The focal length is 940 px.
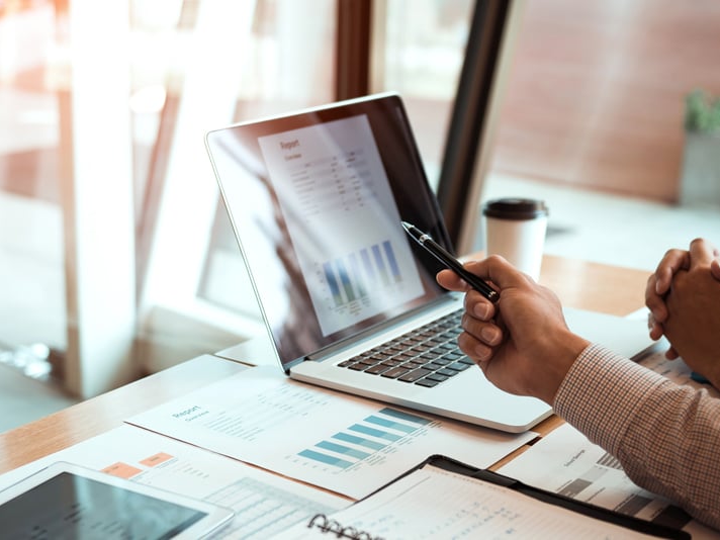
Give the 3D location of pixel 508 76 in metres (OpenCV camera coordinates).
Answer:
(0.46, -0.60, 2.92)

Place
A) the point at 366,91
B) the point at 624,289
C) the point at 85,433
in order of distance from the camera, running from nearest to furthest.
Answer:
the point at 85,433
the point at 624,289
the point at 366,91

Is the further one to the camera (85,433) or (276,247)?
(276,247)

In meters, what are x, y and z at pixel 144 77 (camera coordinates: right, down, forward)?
(-0.47, -0.42, 2.07)

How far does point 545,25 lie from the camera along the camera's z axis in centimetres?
313

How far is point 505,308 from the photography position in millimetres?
896

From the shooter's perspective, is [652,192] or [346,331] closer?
[346,331]

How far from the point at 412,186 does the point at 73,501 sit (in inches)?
28.1

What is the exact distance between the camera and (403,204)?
4.28ft

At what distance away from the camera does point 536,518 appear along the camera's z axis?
746mm

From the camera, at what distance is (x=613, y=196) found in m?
3.30

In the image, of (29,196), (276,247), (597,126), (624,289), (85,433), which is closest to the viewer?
(85,433)

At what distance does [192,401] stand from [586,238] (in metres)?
2.57

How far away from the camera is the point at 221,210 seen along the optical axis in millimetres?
2346

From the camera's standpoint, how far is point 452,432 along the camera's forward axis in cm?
93

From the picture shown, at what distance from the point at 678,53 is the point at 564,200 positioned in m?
0.63

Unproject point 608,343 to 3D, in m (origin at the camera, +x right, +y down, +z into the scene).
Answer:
(0.32, 0.09, 1.19)

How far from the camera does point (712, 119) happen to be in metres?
3.09

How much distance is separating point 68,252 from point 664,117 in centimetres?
208

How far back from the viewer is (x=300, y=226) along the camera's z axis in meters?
1.15

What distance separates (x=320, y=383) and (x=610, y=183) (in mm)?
2446

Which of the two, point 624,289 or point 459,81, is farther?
point 459,81

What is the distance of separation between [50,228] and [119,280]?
232mm
